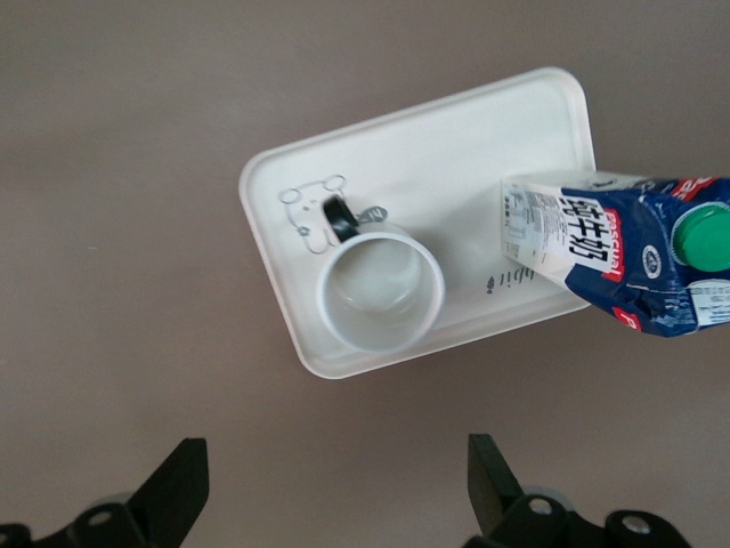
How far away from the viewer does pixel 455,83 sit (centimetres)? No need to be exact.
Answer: Roughly 38 cm.
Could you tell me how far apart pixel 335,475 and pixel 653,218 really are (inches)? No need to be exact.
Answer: Around 15 in, point to point.
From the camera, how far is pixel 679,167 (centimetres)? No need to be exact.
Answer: Looks like 40 cm.
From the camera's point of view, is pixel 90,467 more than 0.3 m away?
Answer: Yes.
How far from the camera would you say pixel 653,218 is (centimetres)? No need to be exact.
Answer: 22 cm from the camera.
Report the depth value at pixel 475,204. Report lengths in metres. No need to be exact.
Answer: Approximately 0.40 m.
